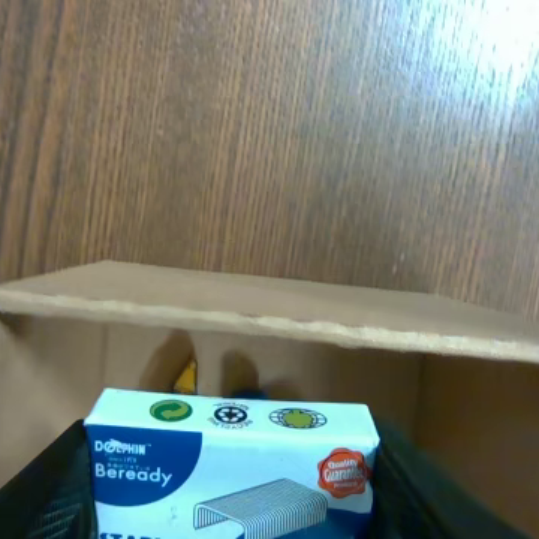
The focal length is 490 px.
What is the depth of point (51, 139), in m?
0.19
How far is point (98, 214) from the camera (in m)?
0.19
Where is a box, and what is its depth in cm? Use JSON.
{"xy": [223, 469], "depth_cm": 8.1}
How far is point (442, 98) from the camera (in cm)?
19.1
